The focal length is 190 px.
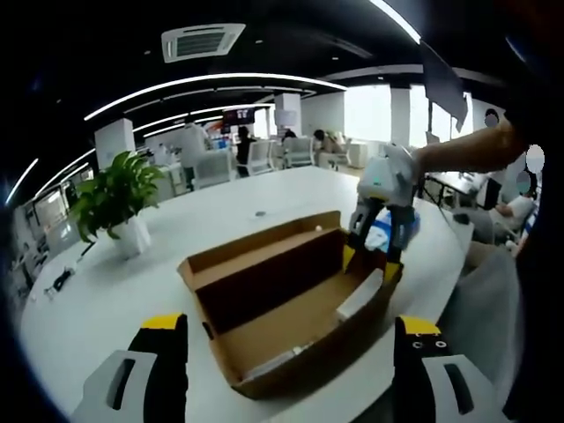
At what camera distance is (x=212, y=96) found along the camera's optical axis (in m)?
4.370

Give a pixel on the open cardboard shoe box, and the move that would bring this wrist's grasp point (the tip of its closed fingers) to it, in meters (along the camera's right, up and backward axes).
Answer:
(291, 305), offset (0.002, -0.082, -0.190)

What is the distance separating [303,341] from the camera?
249 millimetres

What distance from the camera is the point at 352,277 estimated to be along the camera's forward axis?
1.195 ft

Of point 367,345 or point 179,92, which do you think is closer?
point 367,345

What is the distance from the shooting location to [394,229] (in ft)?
0.814

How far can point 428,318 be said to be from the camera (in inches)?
9.69

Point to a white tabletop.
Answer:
[107,291]

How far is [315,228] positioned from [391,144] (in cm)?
28.3

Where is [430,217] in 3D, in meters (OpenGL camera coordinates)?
(0.546, 0.054, -0.583)

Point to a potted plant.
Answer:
(115, 198)

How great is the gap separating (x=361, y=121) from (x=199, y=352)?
5610mm

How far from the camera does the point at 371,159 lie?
221mm

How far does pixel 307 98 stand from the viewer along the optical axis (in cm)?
521.3

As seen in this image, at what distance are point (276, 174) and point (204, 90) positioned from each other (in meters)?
4.582

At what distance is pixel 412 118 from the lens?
312.1cm

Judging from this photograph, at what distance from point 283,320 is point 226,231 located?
0.368 meters

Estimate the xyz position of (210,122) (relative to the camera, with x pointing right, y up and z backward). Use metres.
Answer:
(-2.896, 3.844, -5.350)

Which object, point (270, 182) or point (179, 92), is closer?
point (270, 182)

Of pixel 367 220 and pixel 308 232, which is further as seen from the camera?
pixel 308 232
